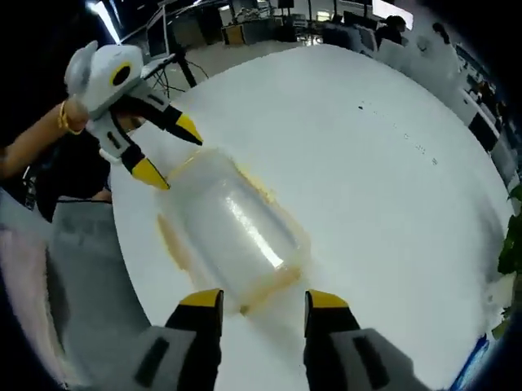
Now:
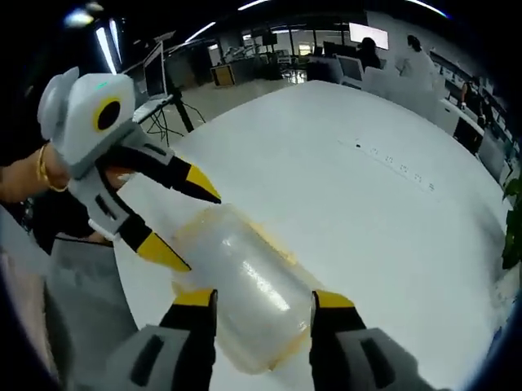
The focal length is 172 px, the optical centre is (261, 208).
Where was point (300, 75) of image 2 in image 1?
[316, 40]
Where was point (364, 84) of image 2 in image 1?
[380, 55]
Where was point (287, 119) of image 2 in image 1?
[291, 76]
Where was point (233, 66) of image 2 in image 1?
[245, 26]
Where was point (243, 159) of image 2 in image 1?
[241, 111]
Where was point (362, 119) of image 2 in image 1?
[370, 85]
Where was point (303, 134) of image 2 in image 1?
[304, 91]
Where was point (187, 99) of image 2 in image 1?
[192, 58]
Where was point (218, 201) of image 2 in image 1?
[200, 143]
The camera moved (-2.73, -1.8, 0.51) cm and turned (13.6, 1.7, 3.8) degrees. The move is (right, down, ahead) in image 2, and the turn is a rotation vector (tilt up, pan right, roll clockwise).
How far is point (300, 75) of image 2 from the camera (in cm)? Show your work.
Same point in image 1: (316, 40)
Lens distortion: too large to triangulate
Depth by eye ≈ 332.2 cm
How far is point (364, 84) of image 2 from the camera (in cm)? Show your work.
Same point in image 1: (380, 55)
Lens distortion: too large to triangulate
Depth by eye ≈ 62.1 cm
